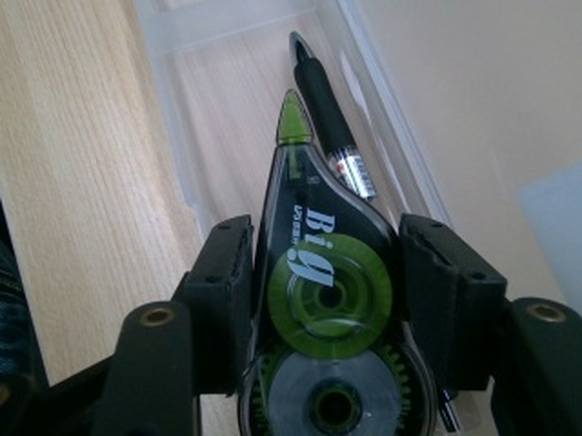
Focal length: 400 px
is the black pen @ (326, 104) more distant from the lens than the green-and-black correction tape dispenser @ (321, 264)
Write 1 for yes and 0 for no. 1
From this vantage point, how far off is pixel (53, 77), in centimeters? 16.1 cm
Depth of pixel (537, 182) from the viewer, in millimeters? 144 mm
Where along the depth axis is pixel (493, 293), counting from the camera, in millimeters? 67 mm
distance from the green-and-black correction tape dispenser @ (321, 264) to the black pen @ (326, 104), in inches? 3.0 in
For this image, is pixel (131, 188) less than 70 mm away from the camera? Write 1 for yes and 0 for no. 0
